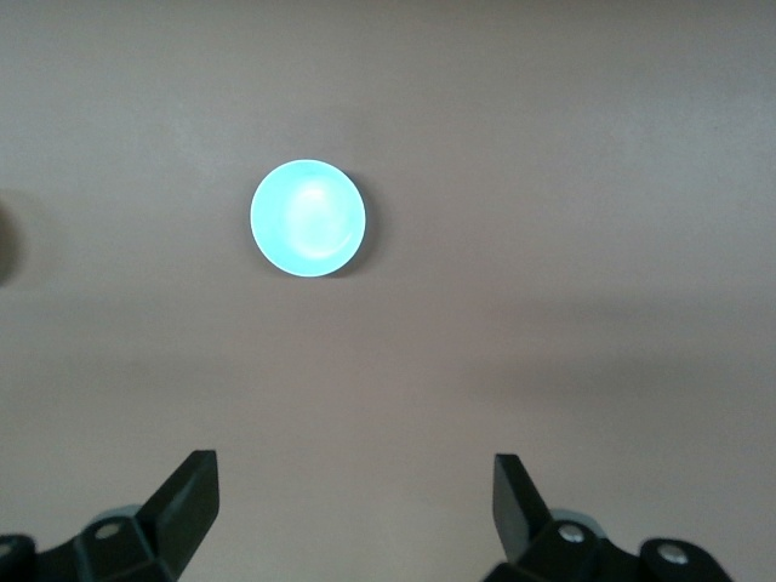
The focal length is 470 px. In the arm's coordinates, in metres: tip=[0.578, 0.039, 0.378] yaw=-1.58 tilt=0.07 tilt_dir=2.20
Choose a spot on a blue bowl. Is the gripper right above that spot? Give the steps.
Blue bowl: at (308, 217)
Going straight down, the gripper lands at: (397, 293)
Offset right in the picture ≈ -0.097 m
Offset up in the picture ≈ 0.086 m
Picture right, in the arm's axes = (cos(yaw), sin(yaw)) = (cos(-1.58), sin(-1.58)) = (-0.009, -1.000)
Picture up, in the arm's axes = (-sin(yaw), cos(yaw)) = (1.000, -0.009)
Move = offset right × picture right + offset up × picture up = -0.097 × (-0.009, -1.000) + 0.086 × (1.000, -0.009) = (0.087, 0.096) m
Goal = tip + move = (0.578, 0.039) + (0.087, 0.096) = (0.665, 0.135) m
Length of the move = √(0.087² + 0.096²) = 0.130 m
Lined up (within 0.02 m)? 0.130 ≥ 0.02, so no
